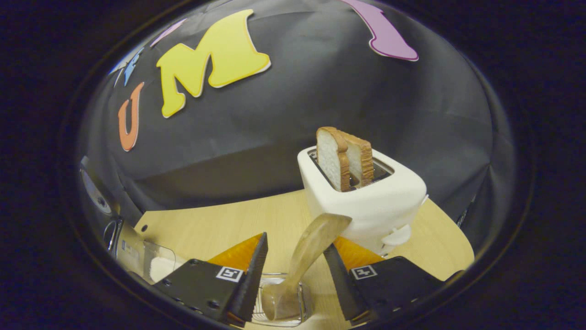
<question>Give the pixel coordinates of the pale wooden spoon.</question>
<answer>x=307, y=256</answer>
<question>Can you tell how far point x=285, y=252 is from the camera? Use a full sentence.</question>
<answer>From the viewpoint of this photo, point x=285, y=252 is 0.261 m away.</answer>
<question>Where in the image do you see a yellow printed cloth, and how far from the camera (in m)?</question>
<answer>I can't answer that: there isn't a yellow printed cloth in the photo.</answer>
